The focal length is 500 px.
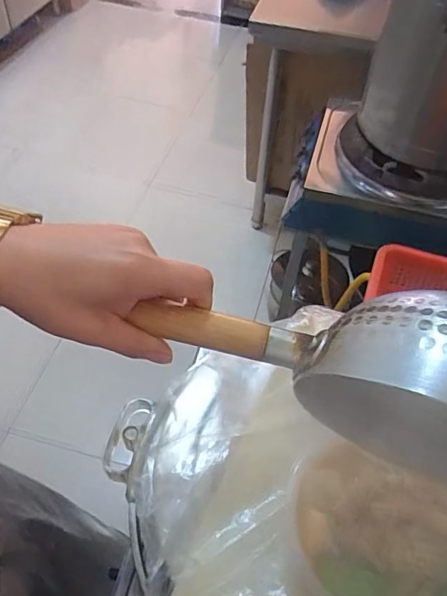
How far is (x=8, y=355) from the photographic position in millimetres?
1634

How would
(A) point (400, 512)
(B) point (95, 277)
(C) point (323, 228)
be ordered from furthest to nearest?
(C) point (323, 228)
(A) point (400, 512)
(B) point (95, 277)

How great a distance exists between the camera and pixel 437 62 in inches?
35.72

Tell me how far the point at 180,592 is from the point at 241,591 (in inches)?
1.98

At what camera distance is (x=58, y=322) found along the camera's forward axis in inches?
10.63

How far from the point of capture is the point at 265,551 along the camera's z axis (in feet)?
1.371

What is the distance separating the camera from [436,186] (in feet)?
3.492

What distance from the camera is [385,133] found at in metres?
1.047

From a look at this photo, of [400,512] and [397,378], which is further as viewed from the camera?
[400,512]

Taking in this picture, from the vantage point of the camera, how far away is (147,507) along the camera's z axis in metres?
0.427

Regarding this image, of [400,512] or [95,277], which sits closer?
[95,277]

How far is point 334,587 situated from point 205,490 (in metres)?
0.151

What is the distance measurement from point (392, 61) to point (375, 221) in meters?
0.322

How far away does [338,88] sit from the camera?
4.692 ft

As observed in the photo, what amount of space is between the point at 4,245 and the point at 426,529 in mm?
360

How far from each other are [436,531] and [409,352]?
222 millimetres

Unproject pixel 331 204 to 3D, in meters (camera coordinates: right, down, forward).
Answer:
(0.245, -0.207, 1.137)

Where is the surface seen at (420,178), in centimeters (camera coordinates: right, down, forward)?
(42.0, -25.1, 107.4)

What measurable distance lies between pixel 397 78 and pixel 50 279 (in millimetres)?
979

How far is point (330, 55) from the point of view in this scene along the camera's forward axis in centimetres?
137.3

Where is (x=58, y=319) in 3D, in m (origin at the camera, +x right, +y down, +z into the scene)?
(-0.089, 0.013, 0.269)

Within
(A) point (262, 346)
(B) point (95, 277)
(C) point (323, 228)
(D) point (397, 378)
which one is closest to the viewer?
(D) point (397, 378)
